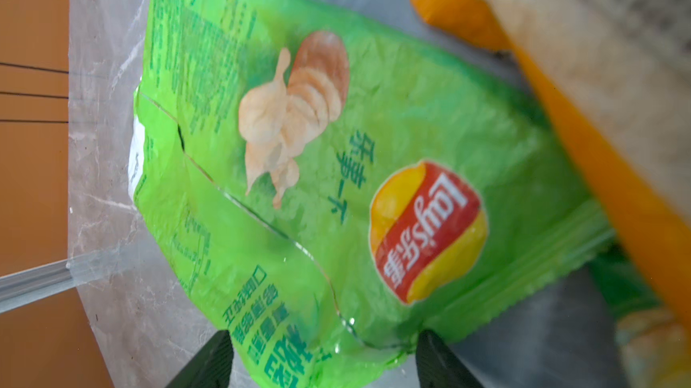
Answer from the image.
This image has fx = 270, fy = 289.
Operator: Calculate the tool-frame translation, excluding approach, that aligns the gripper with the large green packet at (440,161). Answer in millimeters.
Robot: The alignment correction needed for the large green packet at (440,161) in the gripper frame is 33 millimeters to the right and 61 millimeters up.
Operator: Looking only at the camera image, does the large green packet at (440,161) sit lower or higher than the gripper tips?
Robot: The large green packet at (440,161) is higher in the camera image.
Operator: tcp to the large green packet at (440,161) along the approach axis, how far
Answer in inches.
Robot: Along where the gripper points, the separation between its tips and the large green packet at (440,161) is 0.3 inches.
